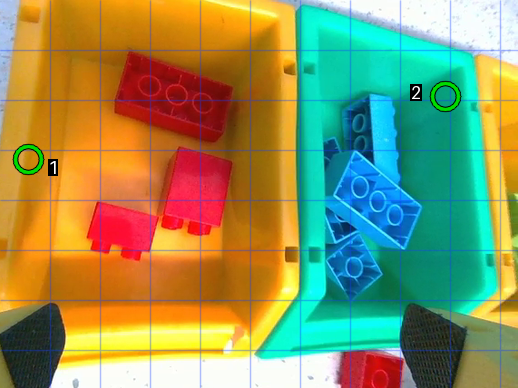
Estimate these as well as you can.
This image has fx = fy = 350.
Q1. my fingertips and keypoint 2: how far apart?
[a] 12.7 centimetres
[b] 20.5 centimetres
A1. [b]

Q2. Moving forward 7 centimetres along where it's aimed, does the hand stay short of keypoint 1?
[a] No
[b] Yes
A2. [a]

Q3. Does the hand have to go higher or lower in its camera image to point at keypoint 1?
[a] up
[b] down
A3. [a]

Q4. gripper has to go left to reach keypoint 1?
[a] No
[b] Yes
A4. [b]

